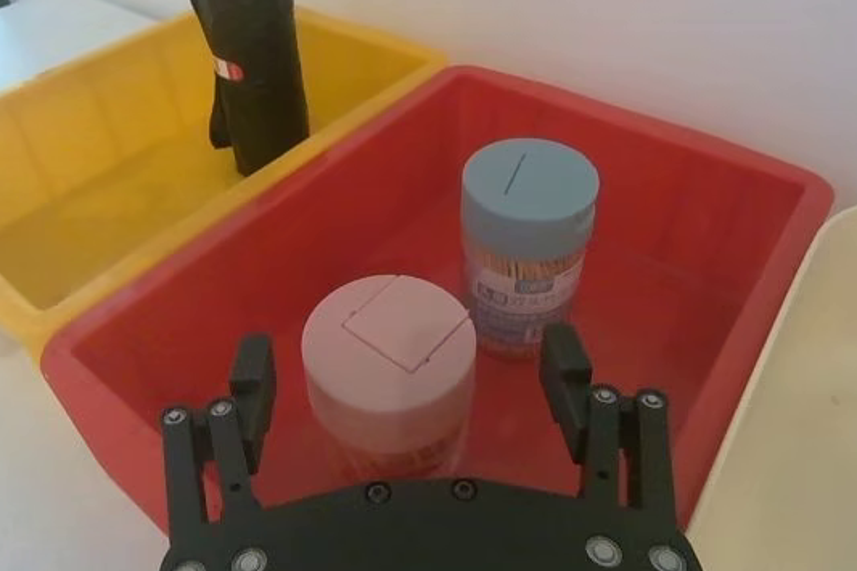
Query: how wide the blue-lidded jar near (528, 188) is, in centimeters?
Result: 4.4 centimeters
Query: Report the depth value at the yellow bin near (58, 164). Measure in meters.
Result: 0.365 meters
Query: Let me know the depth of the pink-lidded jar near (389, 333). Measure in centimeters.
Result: 17.6 centimeters
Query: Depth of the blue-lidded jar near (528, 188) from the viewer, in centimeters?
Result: 22.4 centimeters
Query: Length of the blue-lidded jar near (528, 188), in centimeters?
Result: 8.2 centimeters
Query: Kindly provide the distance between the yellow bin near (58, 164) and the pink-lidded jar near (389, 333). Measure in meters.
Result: 0.276 meters
